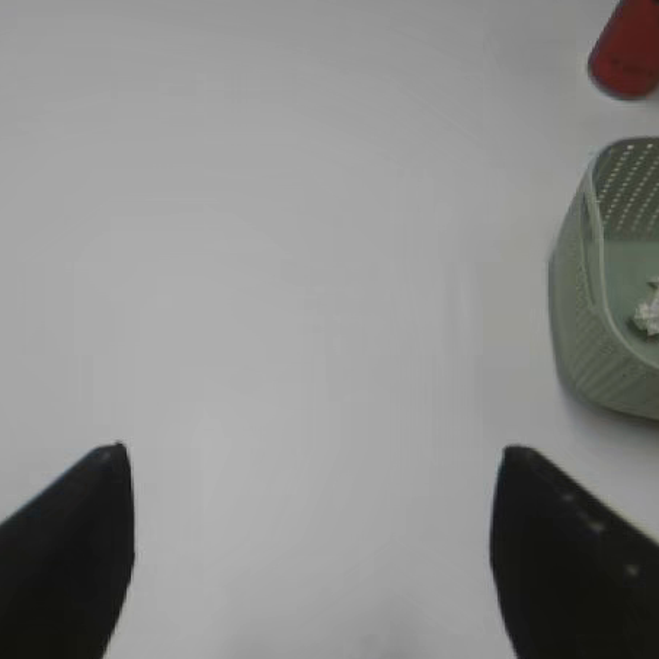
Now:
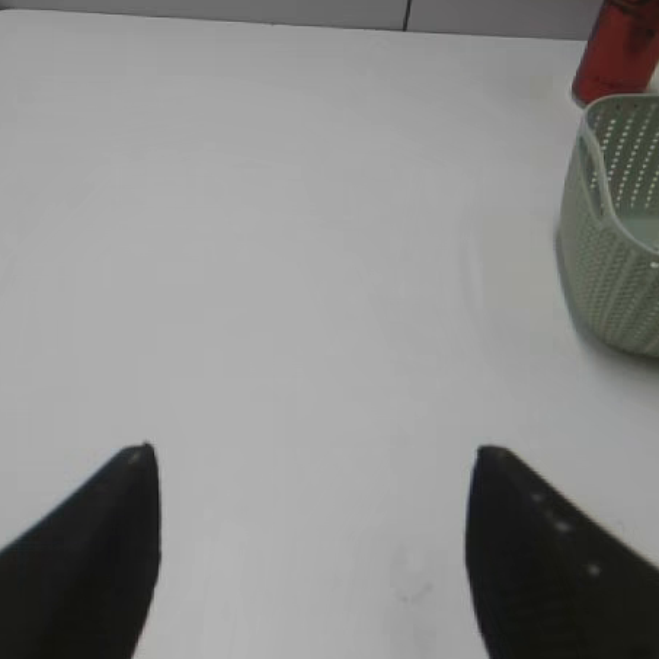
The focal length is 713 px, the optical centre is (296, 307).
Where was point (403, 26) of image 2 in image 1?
out of view
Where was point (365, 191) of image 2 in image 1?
[363, 203]
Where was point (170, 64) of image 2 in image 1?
[157, 20]
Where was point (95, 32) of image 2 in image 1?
out of view
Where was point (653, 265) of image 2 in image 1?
[642, 365]
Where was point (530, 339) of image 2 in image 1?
[515, 391]
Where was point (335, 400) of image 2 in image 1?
[323, 456]
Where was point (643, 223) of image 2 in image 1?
[643, 247]
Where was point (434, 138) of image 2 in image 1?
[437, 136]
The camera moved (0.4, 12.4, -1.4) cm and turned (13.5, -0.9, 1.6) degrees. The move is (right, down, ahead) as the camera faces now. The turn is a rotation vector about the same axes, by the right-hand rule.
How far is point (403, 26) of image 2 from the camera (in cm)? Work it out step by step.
Match in image 1: out of view, so can't triangulate
Depth by eye ≈ 68.7 cm
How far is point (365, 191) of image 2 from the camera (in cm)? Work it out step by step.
Match in image 1: (363, 203)
Lens distortion: small
Corrected for the turn = (363, 203) rotated by (-13.5, 0.9, -1.6) degrees = (373, 370)
Parallax in y = 370 − 191 = 179 px
Pixels from centre = 370 − 307 = 63 px
Depth = (focal length × move down − pixels from centre × move ahead) ÷ parallax = (713 × 12.4 − 63 × (-1.4)) ÷ 179 = (8841.2 − (-88.2)) ÷ 179 = 8929.4 ÷ 179 = 49.9 cm
